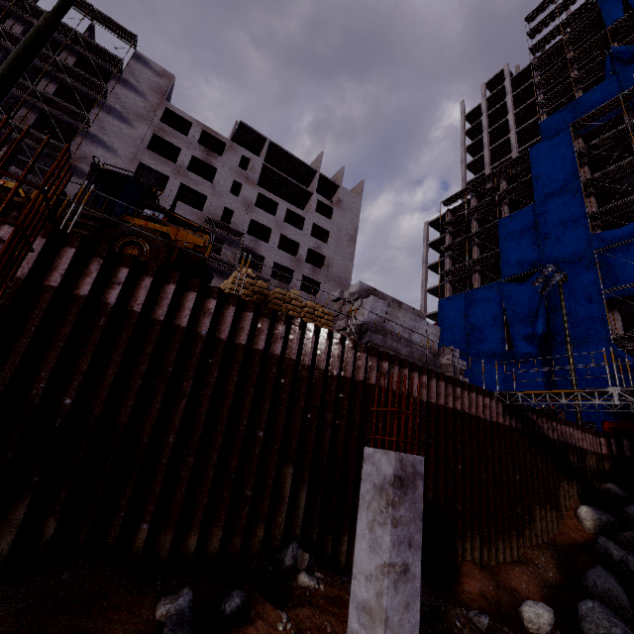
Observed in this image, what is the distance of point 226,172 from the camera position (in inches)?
1446

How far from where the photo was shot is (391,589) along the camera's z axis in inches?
147

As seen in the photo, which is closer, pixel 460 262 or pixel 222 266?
pixel 222 266

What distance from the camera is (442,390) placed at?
12.0 metres

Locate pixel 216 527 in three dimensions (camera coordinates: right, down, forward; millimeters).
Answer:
(-2170, 4542, 6840)

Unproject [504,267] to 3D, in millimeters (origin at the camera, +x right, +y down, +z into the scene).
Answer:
(20412, -5332, 34469)

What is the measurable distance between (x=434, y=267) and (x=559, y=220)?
17.6 metres

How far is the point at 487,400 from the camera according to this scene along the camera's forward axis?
1348 cm

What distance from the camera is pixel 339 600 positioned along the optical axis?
5910mm

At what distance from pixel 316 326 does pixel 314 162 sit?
4506 centimetres

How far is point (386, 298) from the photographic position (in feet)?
44.0

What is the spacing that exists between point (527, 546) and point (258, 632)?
13.0 meters

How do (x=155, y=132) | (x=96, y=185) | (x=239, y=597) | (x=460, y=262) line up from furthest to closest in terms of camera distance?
(x=460, y=262) → (x=155, y=132) → (x=96, y=185) → (x=239, y=597)

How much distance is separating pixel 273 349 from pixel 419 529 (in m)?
5.44

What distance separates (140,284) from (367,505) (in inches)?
251

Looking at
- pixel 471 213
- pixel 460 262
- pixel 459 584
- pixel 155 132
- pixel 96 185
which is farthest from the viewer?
pixel 460 262

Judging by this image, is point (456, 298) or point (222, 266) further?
point (456, 298)

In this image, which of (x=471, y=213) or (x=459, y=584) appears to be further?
(x=471, y=213)

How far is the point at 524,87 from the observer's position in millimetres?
48500

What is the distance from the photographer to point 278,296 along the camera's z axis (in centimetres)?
1009

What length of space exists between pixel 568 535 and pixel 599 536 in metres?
1.98

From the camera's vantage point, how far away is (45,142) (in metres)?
2.89

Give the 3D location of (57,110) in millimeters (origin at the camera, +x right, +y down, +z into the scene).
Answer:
(-23060, -18386, 28219)
